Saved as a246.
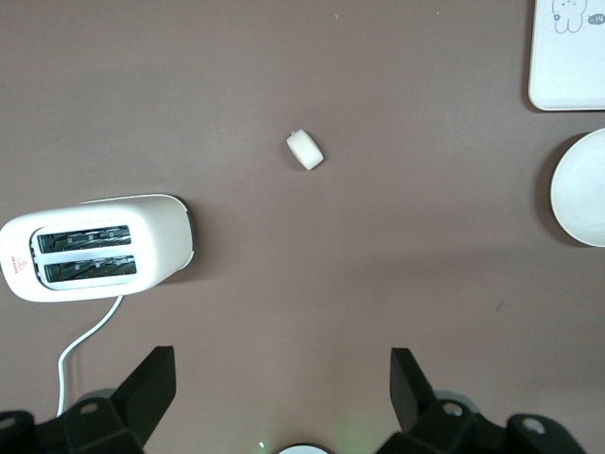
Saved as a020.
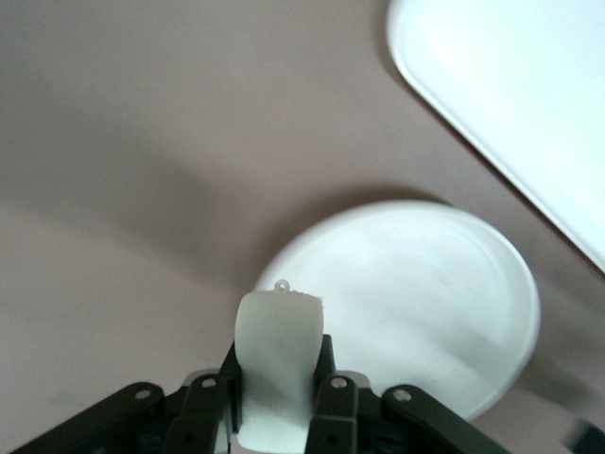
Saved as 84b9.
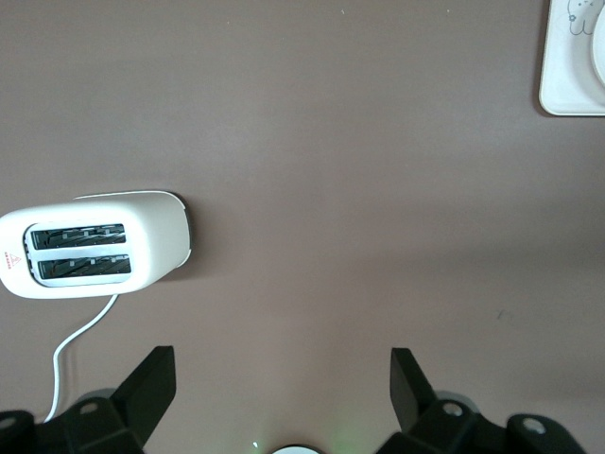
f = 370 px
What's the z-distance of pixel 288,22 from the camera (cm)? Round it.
58
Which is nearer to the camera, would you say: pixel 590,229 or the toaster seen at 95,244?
toaster seen at 95,244
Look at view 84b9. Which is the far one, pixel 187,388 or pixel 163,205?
pixel 187,388
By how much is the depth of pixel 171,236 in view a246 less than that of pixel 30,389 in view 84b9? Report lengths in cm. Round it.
16
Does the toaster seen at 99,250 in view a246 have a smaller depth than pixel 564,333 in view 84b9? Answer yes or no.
Yes
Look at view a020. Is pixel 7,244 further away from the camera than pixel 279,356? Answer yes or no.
Yes
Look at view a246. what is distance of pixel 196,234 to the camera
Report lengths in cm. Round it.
65
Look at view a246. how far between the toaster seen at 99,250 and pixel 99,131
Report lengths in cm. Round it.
24
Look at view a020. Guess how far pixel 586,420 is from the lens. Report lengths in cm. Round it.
32
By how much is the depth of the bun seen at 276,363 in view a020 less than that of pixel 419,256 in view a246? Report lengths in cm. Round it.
52
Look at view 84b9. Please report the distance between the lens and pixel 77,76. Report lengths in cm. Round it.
60
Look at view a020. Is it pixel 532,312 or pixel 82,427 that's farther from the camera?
pixel 532,312
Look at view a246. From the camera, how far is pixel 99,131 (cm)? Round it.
62
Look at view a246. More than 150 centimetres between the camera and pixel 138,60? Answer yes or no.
No
